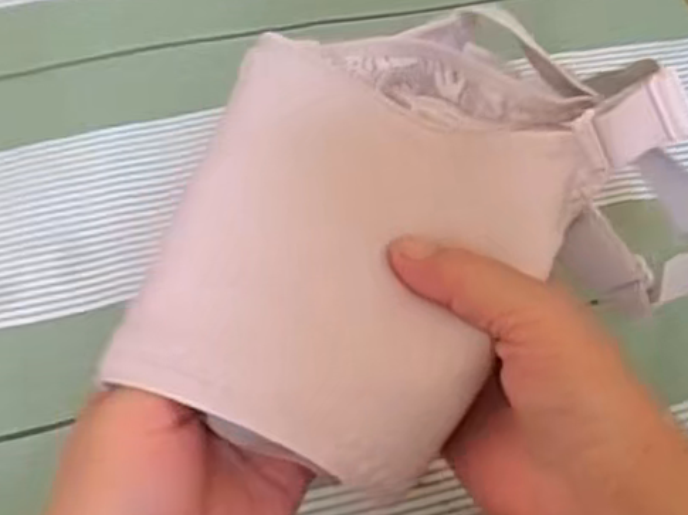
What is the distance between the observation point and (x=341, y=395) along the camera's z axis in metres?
0.30

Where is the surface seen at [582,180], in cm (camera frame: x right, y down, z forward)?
(9.0, -2.9, 35.1)

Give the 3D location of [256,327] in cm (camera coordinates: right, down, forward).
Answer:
(-2.6, 2.0, 30.0)

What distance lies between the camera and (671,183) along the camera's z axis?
377 millimetres

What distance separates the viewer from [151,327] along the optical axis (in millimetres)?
296

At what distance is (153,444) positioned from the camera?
286mm

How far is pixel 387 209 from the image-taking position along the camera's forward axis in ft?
1.08

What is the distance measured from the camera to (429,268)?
317 mm

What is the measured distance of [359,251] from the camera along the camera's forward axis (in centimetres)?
32.2

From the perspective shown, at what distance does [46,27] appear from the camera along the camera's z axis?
58.1cm

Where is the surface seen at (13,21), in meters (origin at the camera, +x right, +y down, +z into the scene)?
(-0.194, -0.141, 0.579)

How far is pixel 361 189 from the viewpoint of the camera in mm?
328
